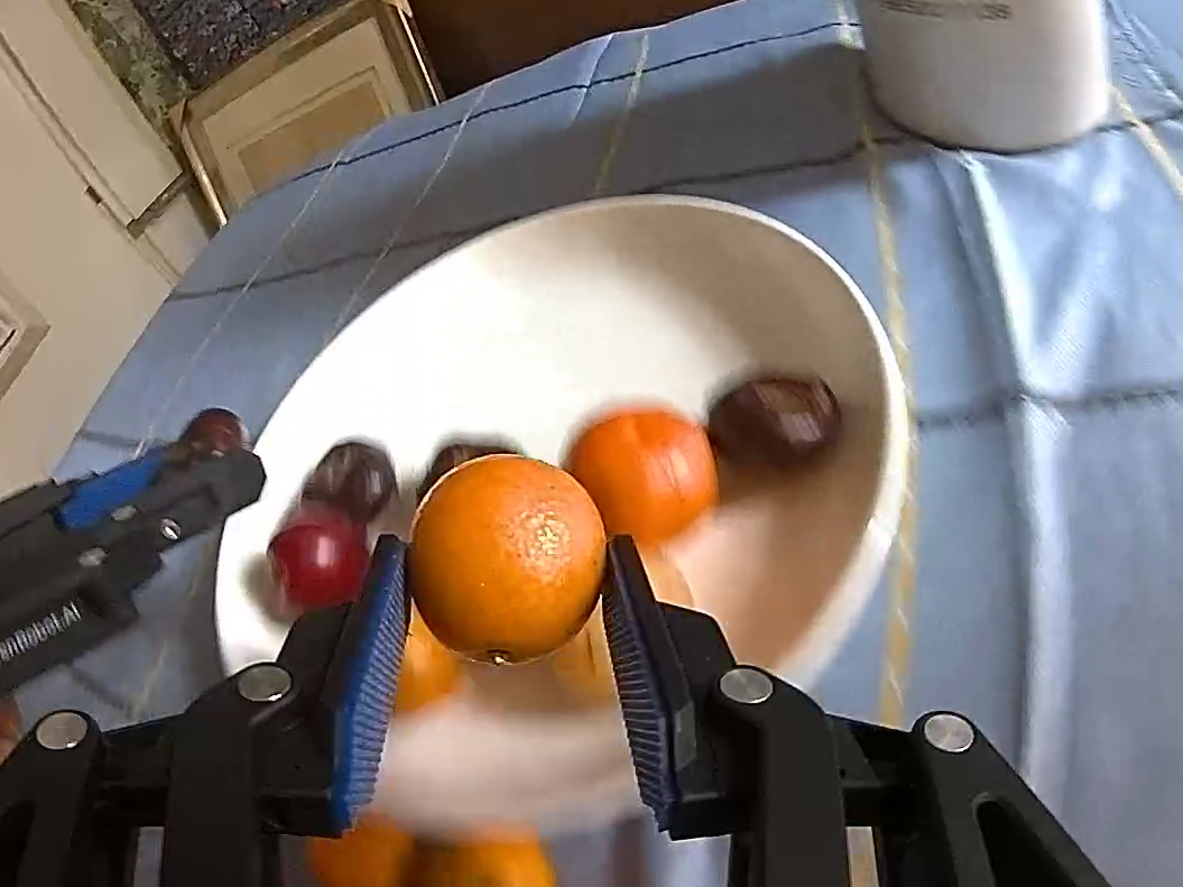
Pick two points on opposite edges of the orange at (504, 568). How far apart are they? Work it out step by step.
Actual size: about 3.7 cm
Opposite edges: (492, 663), (520, 455)
Size in the image = sqrt((520 - 492)^2 + (663 - 455)^2) = 210 px
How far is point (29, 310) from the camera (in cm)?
116.7
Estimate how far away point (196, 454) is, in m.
0.220
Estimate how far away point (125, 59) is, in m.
1.298
